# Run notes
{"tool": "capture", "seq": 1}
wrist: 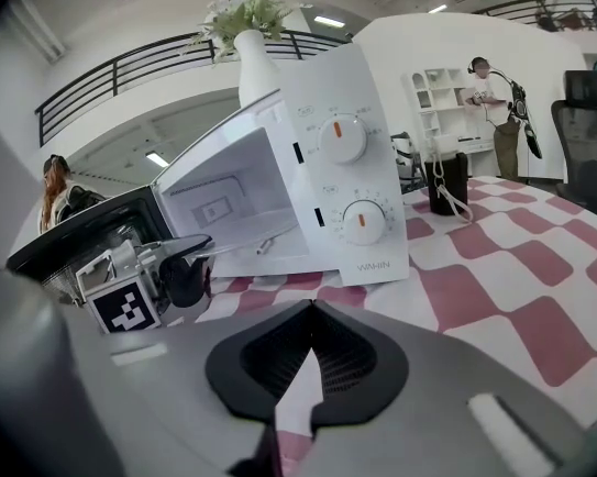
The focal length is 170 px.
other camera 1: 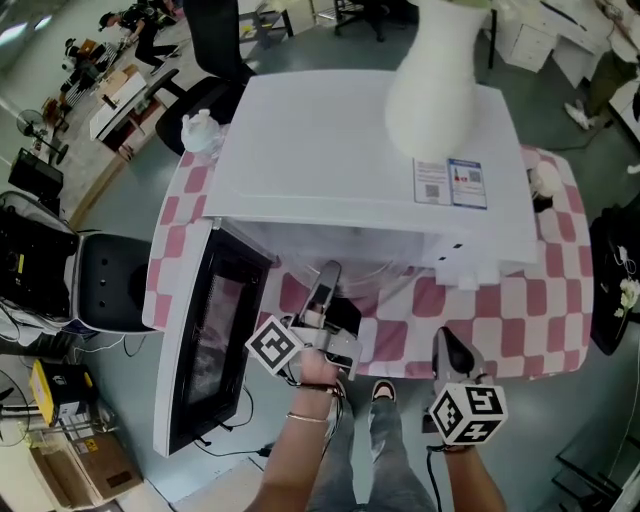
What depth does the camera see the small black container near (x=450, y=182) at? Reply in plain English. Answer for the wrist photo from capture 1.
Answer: It's roughly 21.7 cm from the lens.
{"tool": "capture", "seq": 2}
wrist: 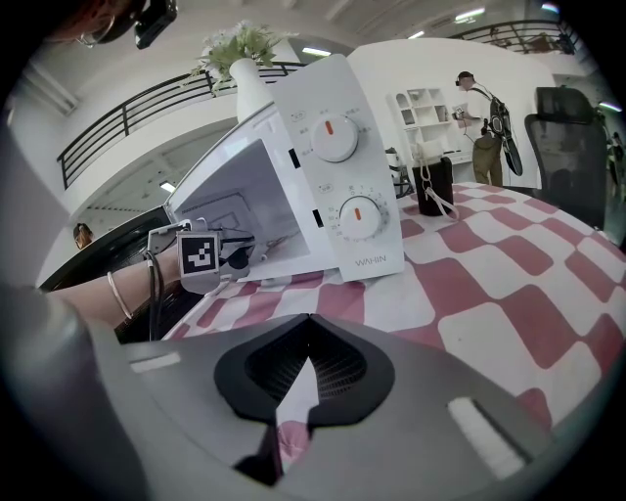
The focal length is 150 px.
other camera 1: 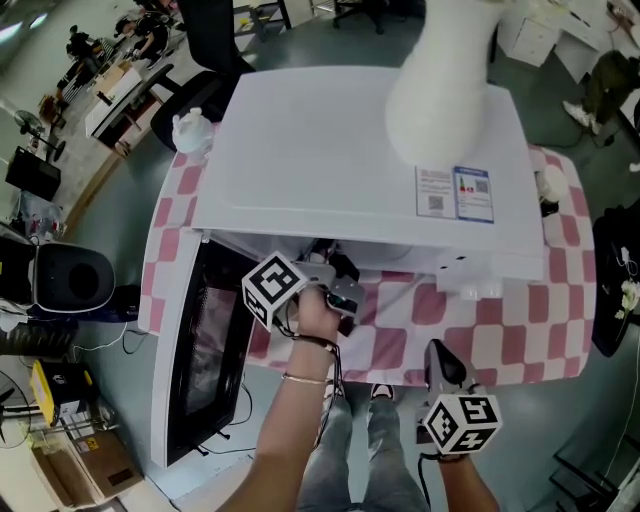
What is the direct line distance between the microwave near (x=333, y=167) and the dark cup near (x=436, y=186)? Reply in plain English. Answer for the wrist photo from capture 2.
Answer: Around 25.0 cm, point to point.
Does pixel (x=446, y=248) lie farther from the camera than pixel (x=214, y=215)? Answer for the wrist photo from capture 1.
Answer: No.
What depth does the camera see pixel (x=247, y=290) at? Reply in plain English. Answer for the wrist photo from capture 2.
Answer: The depth is 29.2 cm.
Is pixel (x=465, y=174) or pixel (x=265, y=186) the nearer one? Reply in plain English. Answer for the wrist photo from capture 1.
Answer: Pixel (x=465, y=174) is closer to the camera.
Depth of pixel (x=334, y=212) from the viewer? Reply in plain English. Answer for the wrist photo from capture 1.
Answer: Somewhere near 15.7 cm.
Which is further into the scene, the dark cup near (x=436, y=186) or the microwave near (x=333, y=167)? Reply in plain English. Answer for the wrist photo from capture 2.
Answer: The dark cup is the farther one.
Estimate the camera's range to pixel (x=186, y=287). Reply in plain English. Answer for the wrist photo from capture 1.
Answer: 18.1 cm.
